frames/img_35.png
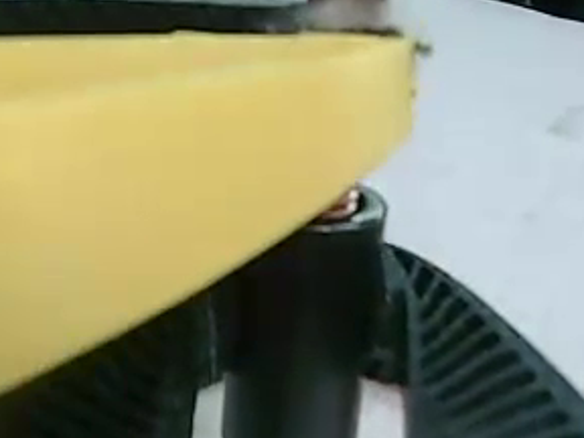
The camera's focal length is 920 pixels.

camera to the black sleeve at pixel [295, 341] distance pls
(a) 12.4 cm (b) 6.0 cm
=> (a)
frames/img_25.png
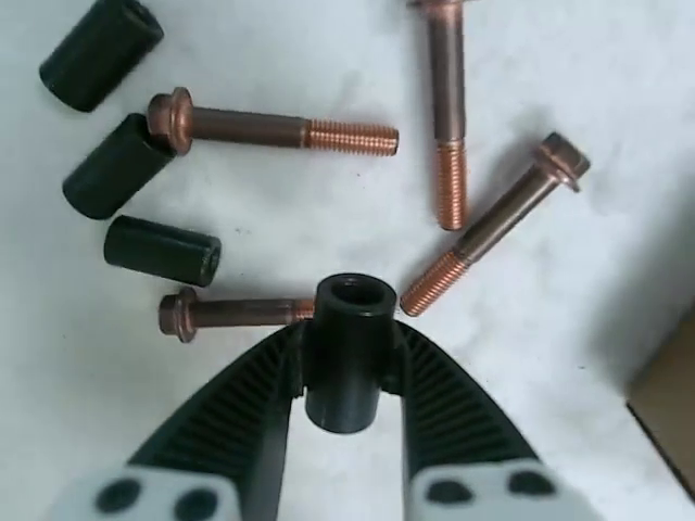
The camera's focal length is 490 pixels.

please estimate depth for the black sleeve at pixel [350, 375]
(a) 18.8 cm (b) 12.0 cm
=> (b)
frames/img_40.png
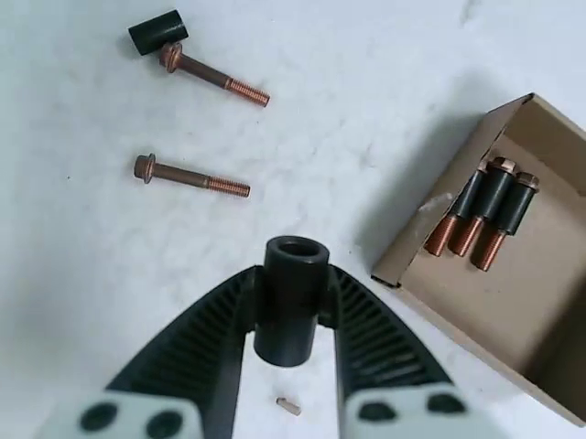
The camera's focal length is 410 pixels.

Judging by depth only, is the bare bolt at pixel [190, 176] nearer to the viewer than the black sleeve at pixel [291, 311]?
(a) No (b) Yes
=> (a)
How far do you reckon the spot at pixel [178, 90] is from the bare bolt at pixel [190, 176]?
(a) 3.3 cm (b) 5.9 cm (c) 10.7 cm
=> (b)
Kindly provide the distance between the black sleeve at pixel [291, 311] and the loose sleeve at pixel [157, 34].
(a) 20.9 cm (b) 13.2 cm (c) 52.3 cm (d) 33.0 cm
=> (a)
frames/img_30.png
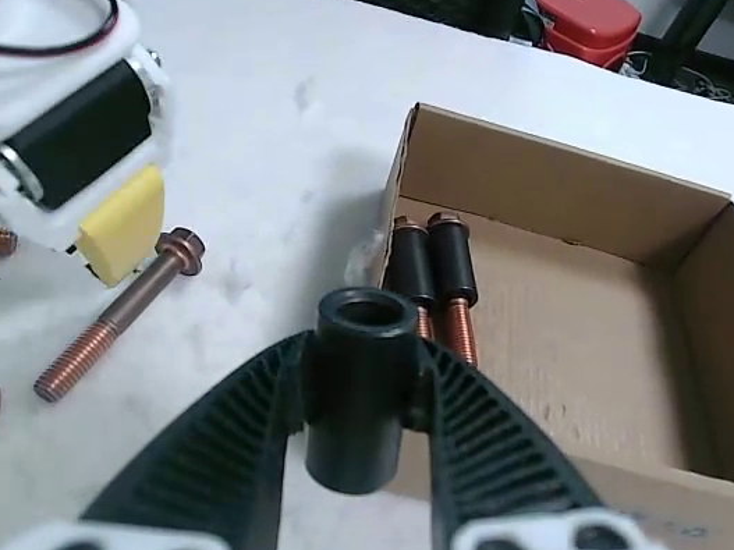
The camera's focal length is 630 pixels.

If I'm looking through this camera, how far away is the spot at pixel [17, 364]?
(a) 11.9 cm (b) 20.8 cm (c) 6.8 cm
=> (b)
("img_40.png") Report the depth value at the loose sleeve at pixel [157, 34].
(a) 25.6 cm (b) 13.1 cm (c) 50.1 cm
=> (a)
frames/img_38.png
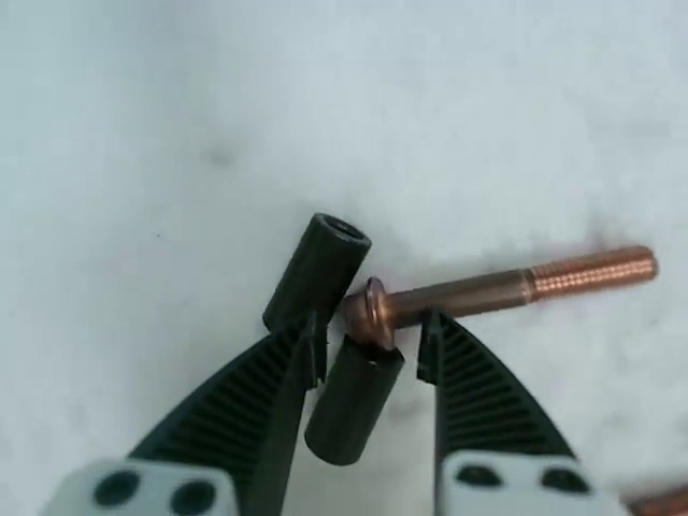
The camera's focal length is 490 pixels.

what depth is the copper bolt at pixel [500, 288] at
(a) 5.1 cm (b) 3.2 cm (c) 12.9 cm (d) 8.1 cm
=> (c)
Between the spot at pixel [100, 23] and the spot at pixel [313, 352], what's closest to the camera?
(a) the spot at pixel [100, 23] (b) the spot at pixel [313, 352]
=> (b)
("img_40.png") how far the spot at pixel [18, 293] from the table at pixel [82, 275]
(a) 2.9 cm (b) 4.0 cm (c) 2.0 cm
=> (b)
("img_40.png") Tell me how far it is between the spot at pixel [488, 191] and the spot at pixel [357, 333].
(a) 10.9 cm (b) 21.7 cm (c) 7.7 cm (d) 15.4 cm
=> (b)
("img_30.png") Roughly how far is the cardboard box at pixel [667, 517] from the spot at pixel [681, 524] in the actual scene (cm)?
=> 0.6 cm
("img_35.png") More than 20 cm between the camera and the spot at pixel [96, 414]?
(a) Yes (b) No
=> (b)
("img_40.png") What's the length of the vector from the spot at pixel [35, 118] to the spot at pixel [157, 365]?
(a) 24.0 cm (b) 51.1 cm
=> (a)
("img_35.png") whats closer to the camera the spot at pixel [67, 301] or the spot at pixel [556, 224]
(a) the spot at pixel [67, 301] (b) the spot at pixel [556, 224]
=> (a)
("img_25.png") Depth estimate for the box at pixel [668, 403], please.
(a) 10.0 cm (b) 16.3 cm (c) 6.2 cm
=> (b)
